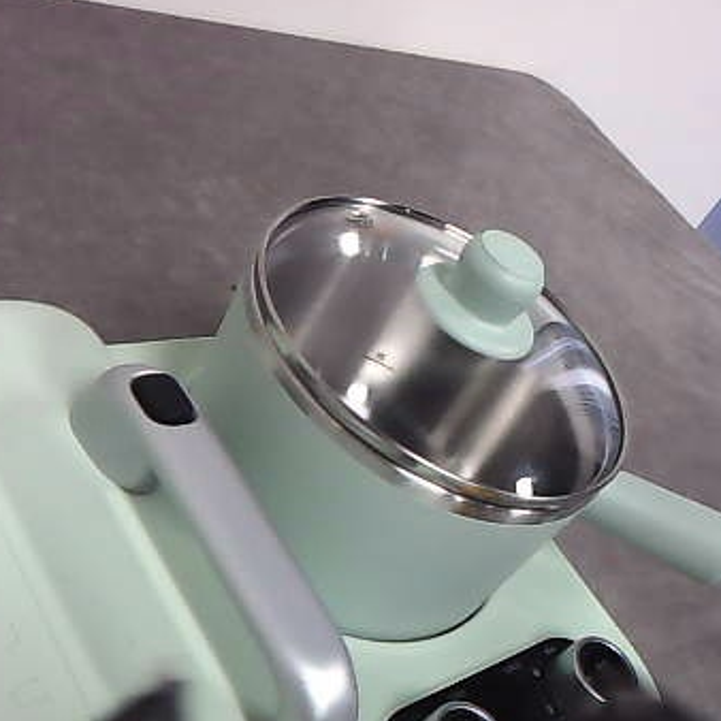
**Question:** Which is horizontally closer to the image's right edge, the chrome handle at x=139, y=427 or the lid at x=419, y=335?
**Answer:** The lid.

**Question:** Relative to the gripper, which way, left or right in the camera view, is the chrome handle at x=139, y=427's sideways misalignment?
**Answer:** Left.

